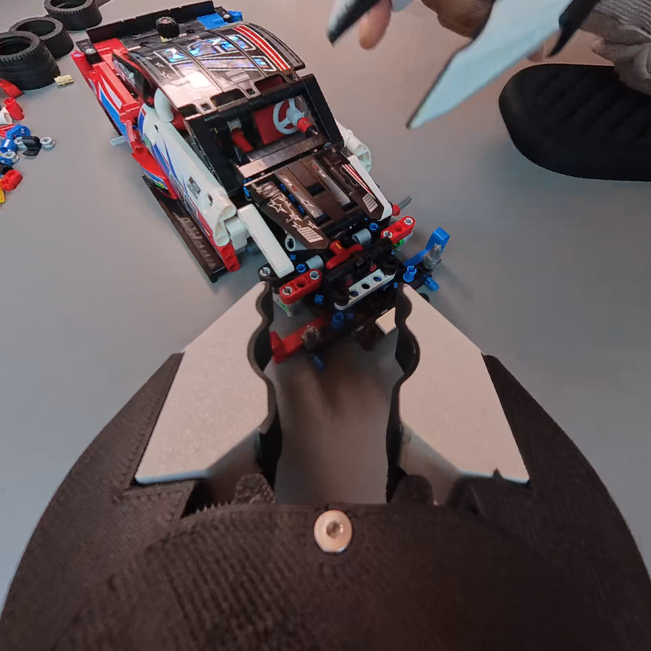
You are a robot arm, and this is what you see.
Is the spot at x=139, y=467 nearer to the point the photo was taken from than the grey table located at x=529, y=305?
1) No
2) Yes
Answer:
2)
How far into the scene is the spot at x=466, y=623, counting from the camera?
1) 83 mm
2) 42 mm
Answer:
2)
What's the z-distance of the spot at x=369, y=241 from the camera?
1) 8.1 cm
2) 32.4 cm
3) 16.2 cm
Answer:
3)
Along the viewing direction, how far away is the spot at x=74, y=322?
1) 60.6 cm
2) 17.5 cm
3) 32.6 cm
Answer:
2)
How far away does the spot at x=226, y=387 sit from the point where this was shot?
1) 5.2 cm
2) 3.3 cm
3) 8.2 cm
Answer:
3)
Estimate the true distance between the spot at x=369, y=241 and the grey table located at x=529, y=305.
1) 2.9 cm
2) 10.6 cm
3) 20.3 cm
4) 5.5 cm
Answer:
2)
